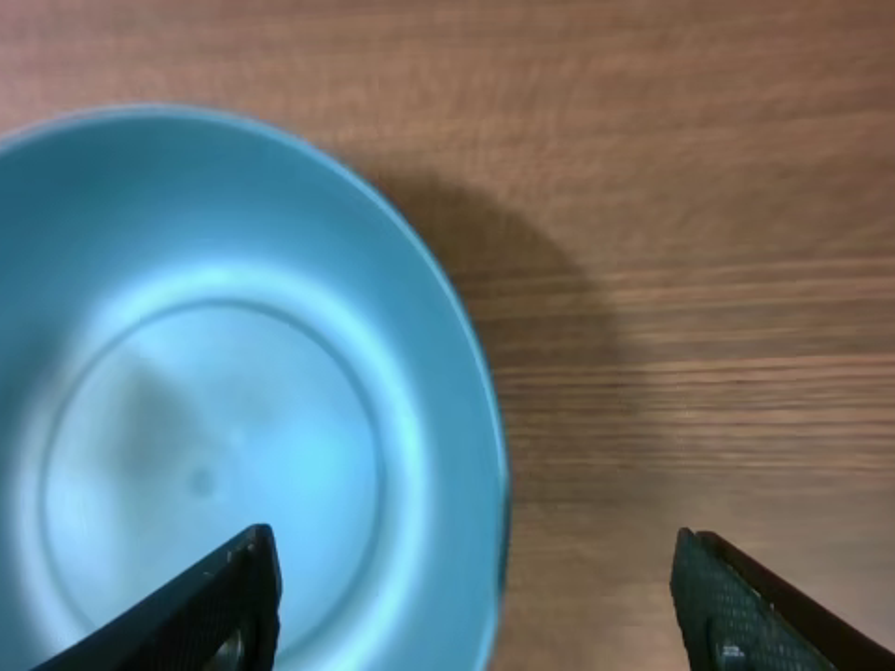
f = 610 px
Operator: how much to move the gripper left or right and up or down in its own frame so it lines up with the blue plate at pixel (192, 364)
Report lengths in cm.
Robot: Left 9.9 centimeters, down 2.0 centimeters
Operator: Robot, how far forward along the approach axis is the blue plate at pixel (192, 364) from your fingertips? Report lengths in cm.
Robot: 10.4 centimeters
